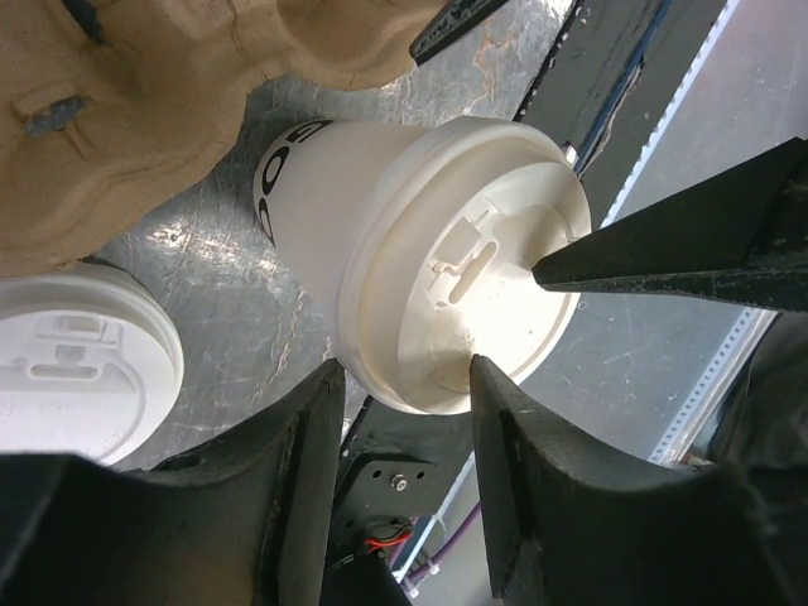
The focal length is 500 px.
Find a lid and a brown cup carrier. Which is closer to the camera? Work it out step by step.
Lid: pixel (452, 293), depth ≈ 12.8 cm
Brown cup carrier: pixel (124, 91), depth ≈ 16.4 cm
Depths: 12.8 < 16.4
Closer: lid
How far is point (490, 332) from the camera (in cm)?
14.6
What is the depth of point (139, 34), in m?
0.146
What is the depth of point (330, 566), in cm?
31.4
